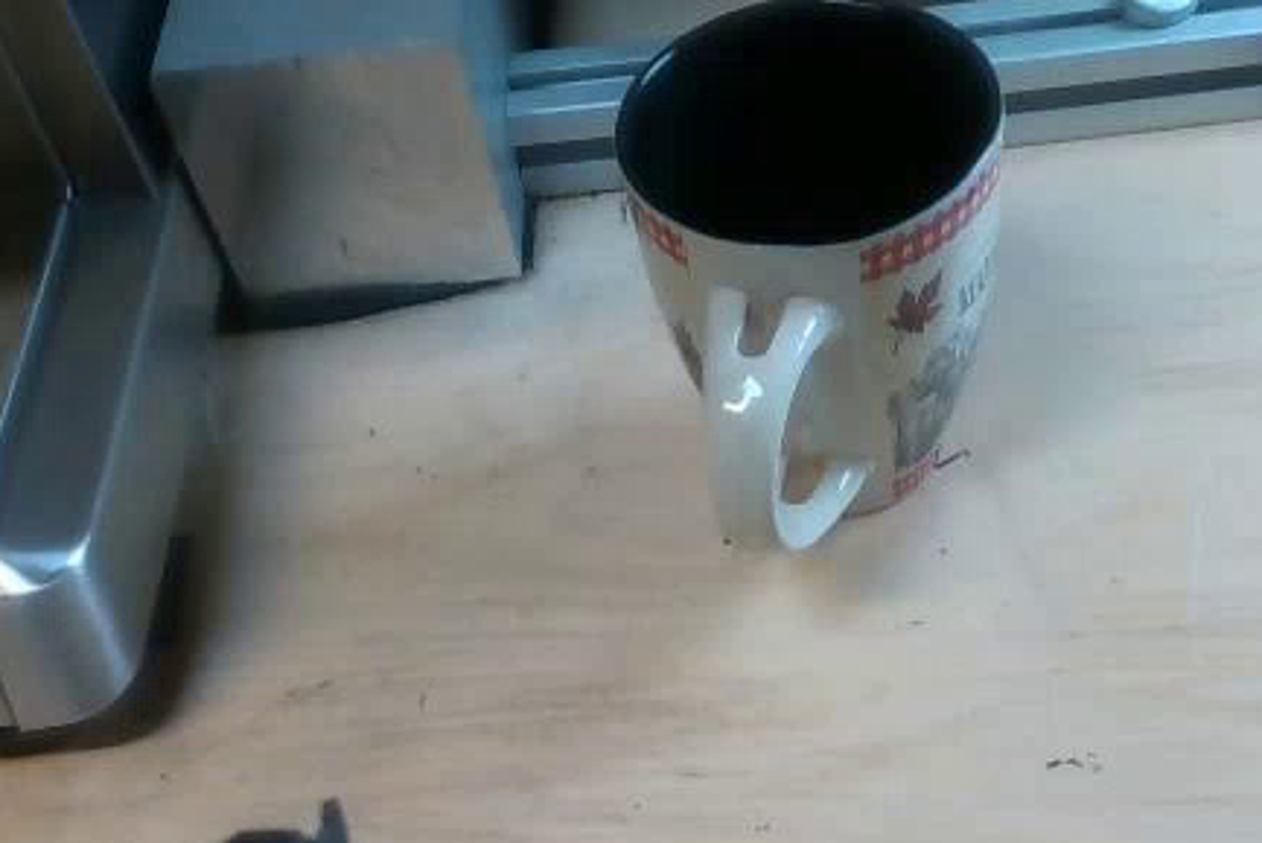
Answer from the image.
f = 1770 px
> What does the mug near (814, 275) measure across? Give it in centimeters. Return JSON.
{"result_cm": 7.6}
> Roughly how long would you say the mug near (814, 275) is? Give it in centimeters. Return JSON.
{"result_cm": 11.6}
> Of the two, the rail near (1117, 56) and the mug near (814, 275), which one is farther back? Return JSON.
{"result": "rail"}
